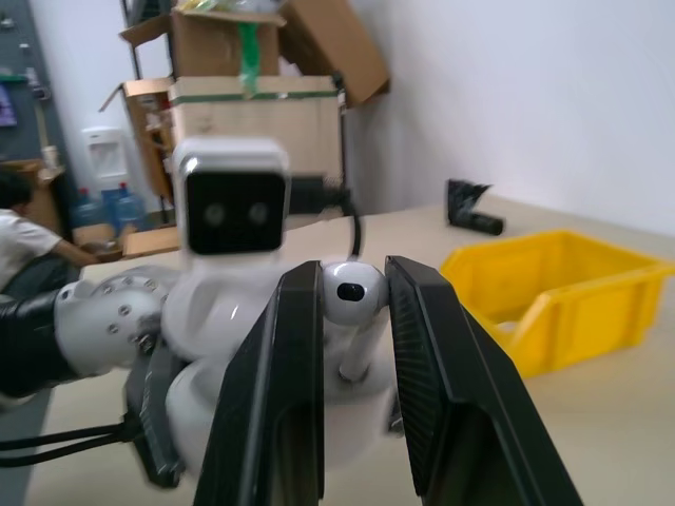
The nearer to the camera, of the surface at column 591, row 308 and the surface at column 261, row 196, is the surface at column 261, row 196.
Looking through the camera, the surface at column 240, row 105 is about 976 mm away.
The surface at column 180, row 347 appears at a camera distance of 148 mm.
